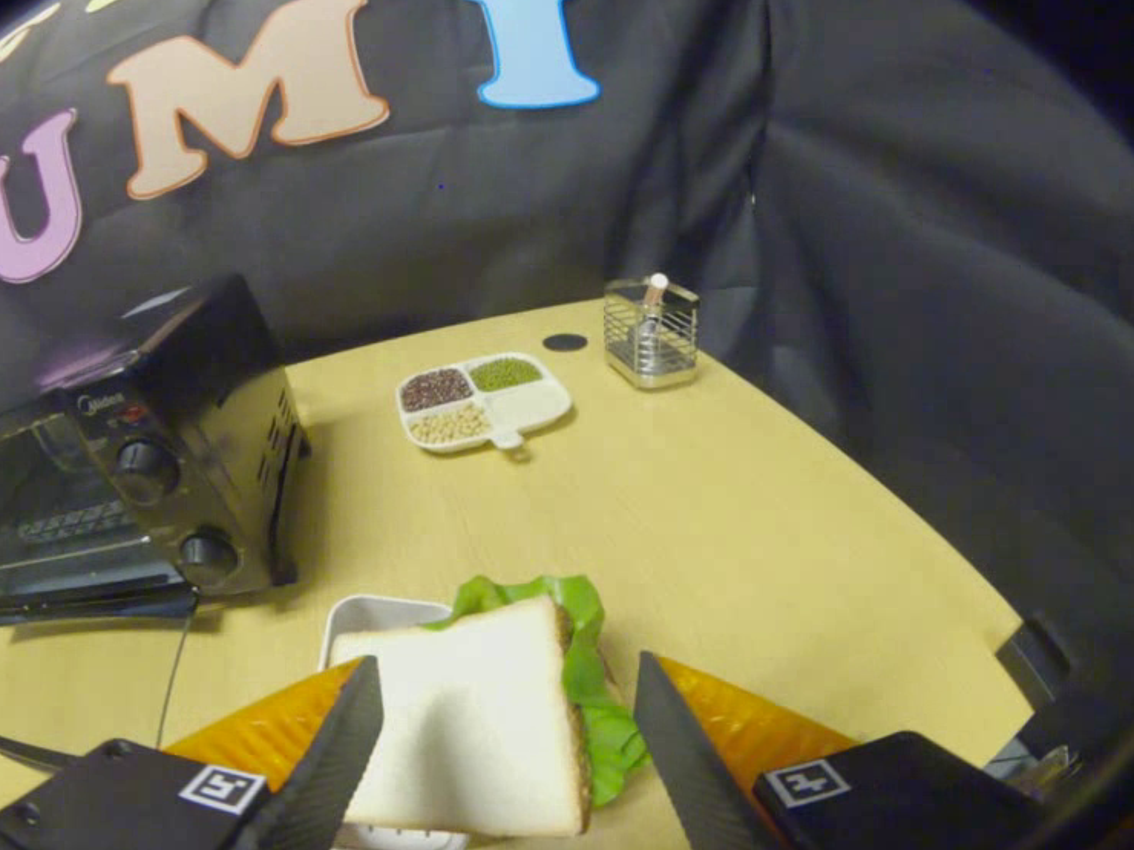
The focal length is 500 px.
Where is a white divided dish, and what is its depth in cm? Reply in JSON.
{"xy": [523, 408], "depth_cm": 44.4}
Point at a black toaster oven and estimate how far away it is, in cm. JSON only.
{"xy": [94, 507], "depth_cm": 33.2}
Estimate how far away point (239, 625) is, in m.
0.283
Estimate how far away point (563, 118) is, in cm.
52.5
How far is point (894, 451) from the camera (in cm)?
63.0
